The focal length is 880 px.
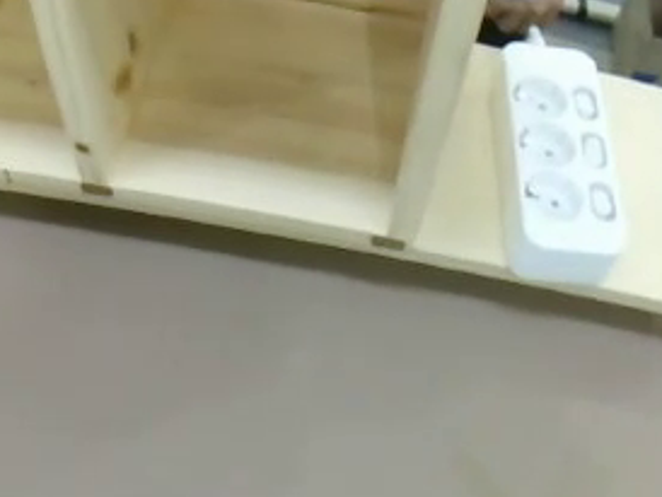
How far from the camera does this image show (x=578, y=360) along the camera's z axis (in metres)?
0.582

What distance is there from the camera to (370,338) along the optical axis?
58.0 centimetres

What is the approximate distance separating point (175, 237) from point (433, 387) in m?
0.207

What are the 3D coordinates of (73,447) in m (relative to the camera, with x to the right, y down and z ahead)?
(-0.163, 0.122, 0.527)

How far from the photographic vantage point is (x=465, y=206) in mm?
579

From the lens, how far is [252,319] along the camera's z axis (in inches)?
22.90

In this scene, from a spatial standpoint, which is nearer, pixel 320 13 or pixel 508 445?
pixel 508 445

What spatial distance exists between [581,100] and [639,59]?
4.732 ft

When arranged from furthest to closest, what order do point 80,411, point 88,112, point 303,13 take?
point 303,13 > point 80,411 > point 88,112

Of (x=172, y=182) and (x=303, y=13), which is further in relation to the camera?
(x=303, y=13)

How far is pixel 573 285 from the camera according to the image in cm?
55.4

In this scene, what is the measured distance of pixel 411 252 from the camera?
56.0 cm

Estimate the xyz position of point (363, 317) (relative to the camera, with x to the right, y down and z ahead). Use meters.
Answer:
(0.022, 0.046, 0.588)

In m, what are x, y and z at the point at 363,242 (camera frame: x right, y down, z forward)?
(0.020, -0.004, 0.554)

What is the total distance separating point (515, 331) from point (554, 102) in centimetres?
16.1

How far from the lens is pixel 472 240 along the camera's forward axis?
56.5 centimetres

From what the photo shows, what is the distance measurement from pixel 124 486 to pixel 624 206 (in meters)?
0.384

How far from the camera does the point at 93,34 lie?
470 millimetres

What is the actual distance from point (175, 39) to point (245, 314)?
0.205 m

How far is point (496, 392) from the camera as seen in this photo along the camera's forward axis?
566 mm

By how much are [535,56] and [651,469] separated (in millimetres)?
298

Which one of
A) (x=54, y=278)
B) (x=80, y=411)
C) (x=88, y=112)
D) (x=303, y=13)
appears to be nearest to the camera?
(x=88, y=112)
